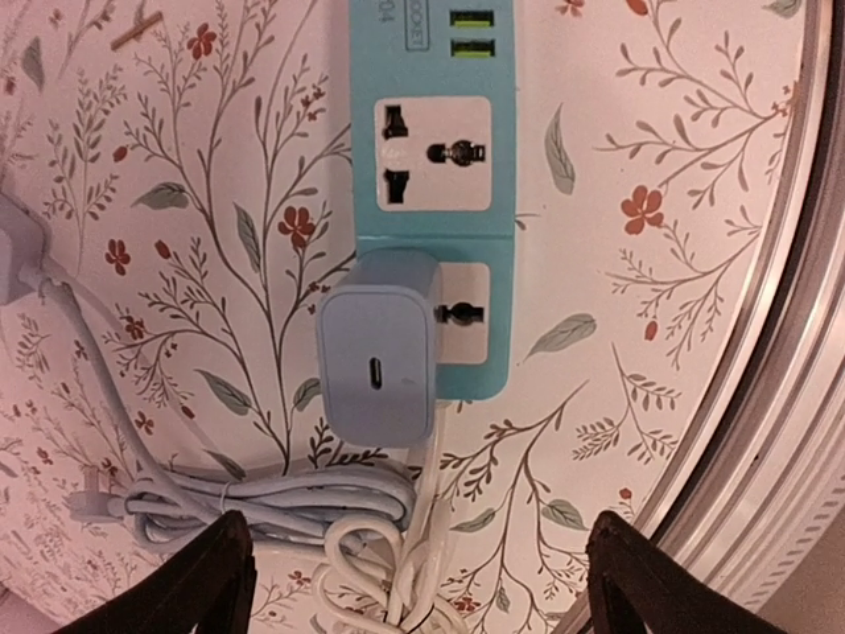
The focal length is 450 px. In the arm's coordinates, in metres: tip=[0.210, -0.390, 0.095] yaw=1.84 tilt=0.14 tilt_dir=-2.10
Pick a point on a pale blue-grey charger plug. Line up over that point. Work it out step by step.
Pale blue-grey charger plug: pixel (376, 324)
Going straight down, the gripper lands at: (438, 404)
Error right in the image ≈ -0.013 m
Error up in the image ≈ 0.044 m
Image right, in the arm's axes = (cos(yaw), sin(yaw)) = (cos(1.84), sin(1.84)) = (-0.266, 0.964)
Image up, in the arm's axes = (-sin(yaw), cos(yaw)) = (-0.964, -0.266)
Move = error right * image right + error up * image up = -0.013 * (-0.266, 0.964) + 0.044 * (-0.964, -0.266) = (-0.039, -0.024) m
New position = tip + move = (0.210, -0.390) + (-0.039, -0.024) = (0.171, -0.414) m
Length of the move = sqrt((-0.039)^2 + (-0.024)^2) = 0.046 m
Lined up to begin with (within 0.02 m)? 0.046 >= 0.02, so no
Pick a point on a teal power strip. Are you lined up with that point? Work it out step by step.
Teal power strip: pixel (432, 60)
Going straight down, the gripper lands at: (438, 404)
Error right in the image ≈ -0.003 m
Error up in the image ≈ 0.110 m
Image right, in the arm's axes = (cos(yaw), sin(yaw)) = (cos(1.84), sin(1.84)) = (-0.266, 0.964)
Image up, in the arm's axes = (-sin(yaw), cos(yaw)) = (-0.964, -0.266)
Move = error right * image right + error up * image up = -0.003 * (-0.266, 0.964) + 0.110 * (-0.964, -0.266) = (-0.105, -0.032) m
New position = tip + move = (0.210, -0.390) + (-0.105, -0.032) = (0.105, -0.422) m
Length of the move = sqrt((-0.105)^2 + (-0.032)^2) = 0.110 m
Lined up (within 0.02 m)? 0.110 >= 0.02, so no
